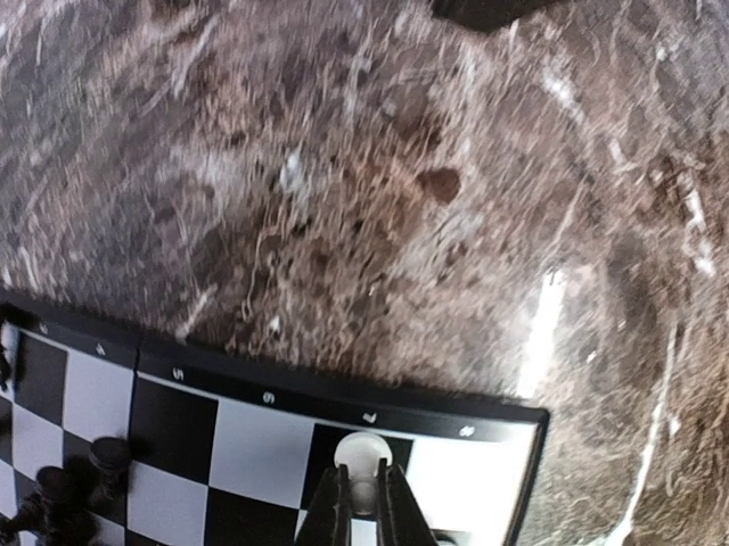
range the spot at (84, 478) to the spot at (385, 108) (mm) ... 188
depth to the spot at (85, 204) (mm) ... 142
depth to the spot at (428, 126) (mm) ... 144
the spot at (385, 108) camera range (mm) ... 145
the spot at (38, 189) camera depth (mm) ... 143
less depth (the spot at (84, 478) vs the spot at (436, 42)) ... spot at (84, 478)
the spot at (428, 126) ↔ the spot at (85, 204) distance (mm) ... 149
the spot at (568, 149) distance from viewpoint (mm) ... 143
